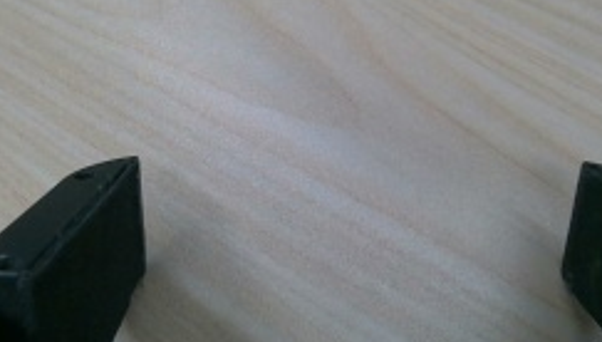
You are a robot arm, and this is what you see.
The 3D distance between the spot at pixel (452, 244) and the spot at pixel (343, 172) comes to 1.0 inches.
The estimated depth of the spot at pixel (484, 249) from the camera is 4.2 inches.
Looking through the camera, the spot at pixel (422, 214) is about 4.3 inches away.
